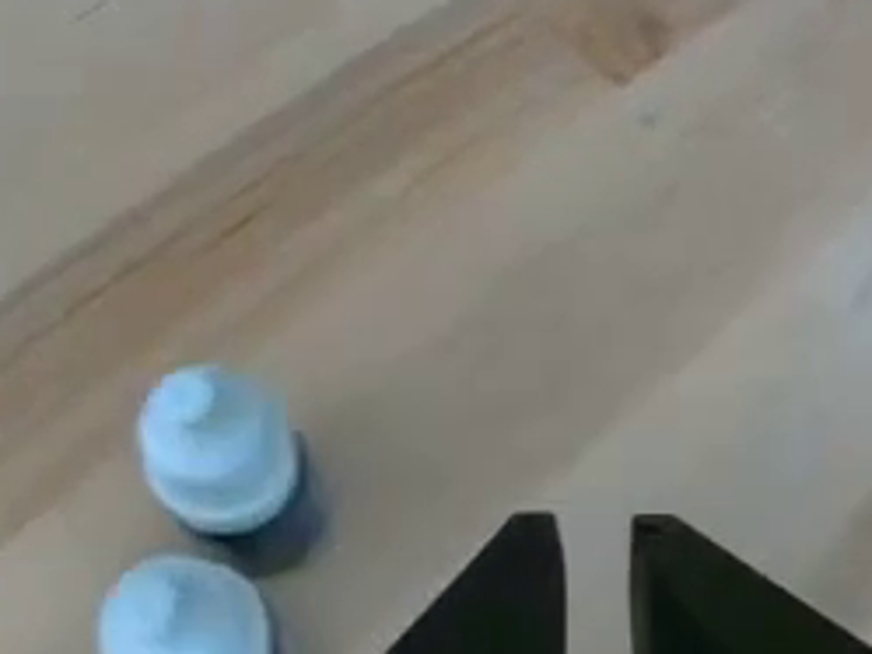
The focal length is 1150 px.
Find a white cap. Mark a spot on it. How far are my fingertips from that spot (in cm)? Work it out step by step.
Where the fingertips would meet: pixel (612, 580), depth: about 10.9 cm
White cap: pixel (187, 652), depth: about 12.2 cm
Ahead = object depth - fingertip depth = 12.2 - 10.9 = 1.3 cm
Right of the fingertips: about -4.4 cm
Down from the fingertips: about 1.0 cm
Total distance = sqrt(ahead^2 + right^2 + down^2) = sqrt(1.3^2 + (-4.4)^2 + 1.0^2) = 4.7 cm
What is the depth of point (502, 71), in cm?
19.7
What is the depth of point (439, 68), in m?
0.197
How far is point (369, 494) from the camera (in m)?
0.167
